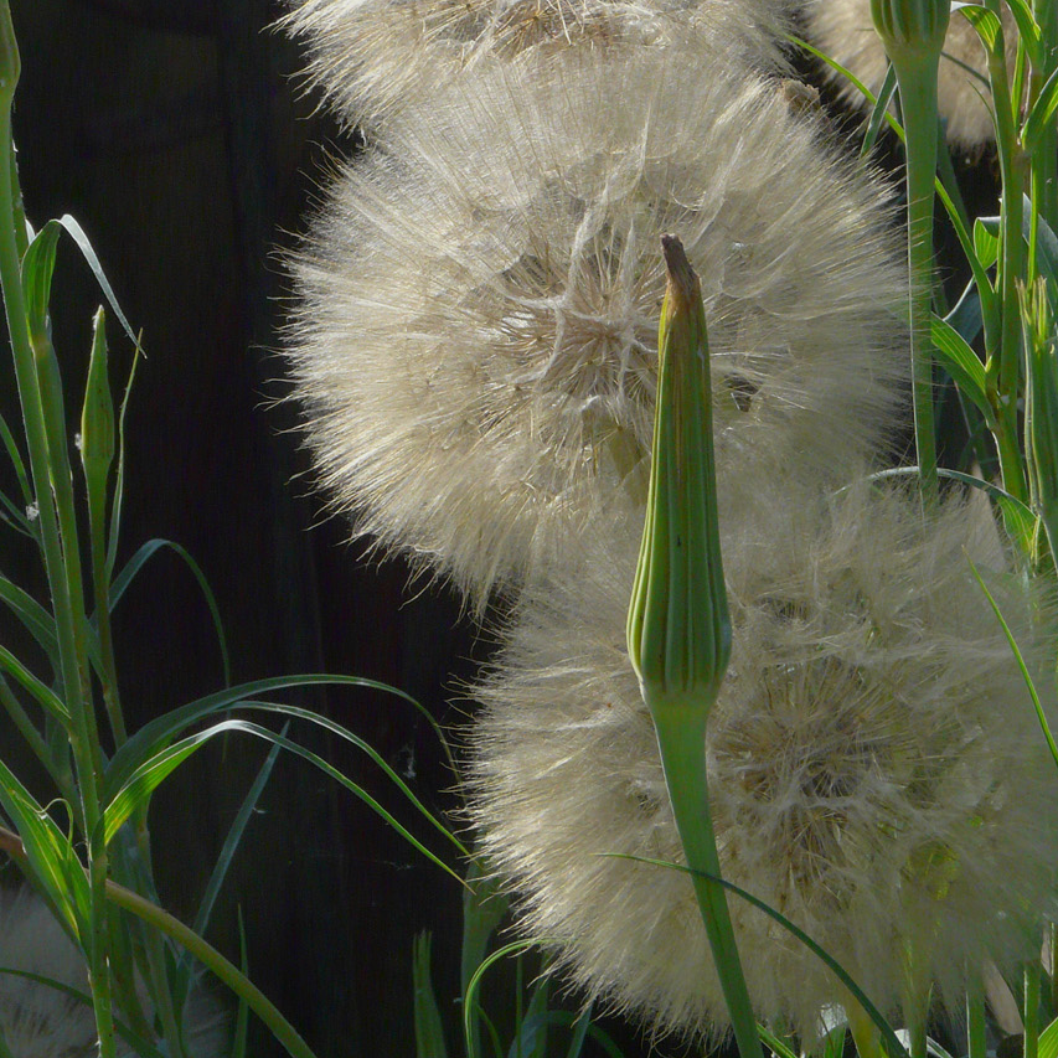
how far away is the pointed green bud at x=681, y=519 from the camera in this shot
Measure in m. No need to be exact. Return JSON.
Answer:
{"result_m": 0.26}
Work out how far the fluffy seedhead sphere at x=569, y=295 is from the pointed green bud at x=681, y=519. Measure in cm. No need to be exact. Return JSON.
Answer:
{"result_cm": 9}
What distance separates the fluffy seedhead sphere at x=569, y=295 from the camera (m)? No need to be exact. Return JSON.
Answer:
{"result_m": 0.35}
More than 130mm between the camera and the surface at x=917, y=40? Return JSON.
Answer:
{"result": true}
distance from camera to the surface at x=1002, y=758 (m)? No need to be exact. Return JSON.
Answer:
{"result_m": 0.33}
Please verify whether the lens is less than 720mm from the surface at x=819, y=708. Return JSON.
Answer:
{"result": true}
